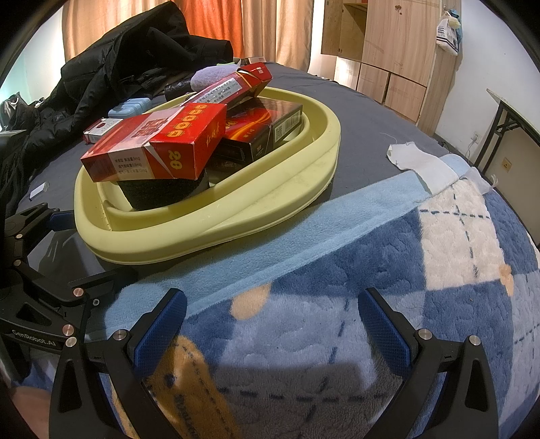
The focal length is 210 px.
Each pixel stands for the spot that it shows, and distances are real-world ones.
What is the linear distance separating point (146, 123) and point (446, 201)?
255mm

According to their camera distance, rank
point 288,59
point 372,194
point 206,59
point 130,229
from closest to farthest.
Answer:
point 130,229 → point 372,194 → point 206,59 → point 288,59

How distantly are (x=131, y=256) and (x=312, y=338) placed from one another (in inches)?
4.19

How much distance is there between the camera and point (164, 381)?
7.8 centimetres

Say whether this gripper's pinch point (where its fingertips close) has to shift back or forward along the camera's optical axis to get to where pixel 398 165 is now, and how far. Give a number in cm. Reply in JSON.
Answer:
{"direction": "forward", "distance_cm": 4.8}

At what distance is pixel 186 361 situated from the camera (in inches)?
3.43

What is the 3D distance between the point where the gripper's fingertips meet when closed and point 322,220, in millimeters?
53

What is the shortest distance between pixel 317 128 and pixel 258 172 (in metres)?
0.09

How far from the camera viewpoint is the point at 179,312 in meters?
0.10

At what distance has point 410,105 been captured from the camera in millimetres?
1126

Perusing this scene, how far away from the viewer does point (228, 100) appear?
0.479ft

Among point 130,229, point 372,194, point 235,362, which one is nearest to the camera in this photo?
point 235,362

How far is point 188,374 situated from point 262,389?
0.127ft

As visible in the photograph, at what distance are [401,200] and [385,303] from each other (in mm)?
95

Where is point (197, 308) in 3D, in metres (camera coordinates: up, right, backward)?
(-0.044, -0.042, -0.106)

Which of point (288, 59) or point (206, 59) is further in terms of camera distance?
point (288, 59)

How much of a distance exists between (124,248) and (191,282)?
0.04 metres

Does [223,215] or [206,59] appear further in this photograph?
[206,59]

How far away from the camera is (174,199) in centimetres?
12.0

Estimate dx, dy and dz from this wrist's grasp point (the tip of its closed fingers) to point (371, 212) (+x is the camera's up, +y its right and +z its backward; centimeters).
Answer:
(5.0, 7.0, -0.9)

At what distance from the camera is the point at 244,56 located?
1426mm

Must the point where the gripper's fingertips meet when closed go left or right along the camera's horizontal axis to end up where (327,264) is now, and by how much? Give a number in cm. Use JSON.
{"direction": "right", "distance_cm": 3.1}

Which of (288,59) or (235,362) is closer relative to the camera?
(235,362)

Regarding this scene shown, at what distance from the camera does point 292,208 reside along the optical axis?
114mm

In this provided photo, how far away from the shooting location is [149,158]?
92 mm

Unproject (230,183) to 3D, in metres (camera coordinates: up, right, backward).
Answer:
(0.029, -0.026, -0.125)

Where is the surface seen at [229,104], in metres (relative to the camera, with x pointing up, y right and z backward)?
(0.107, -0.037, -0.152)
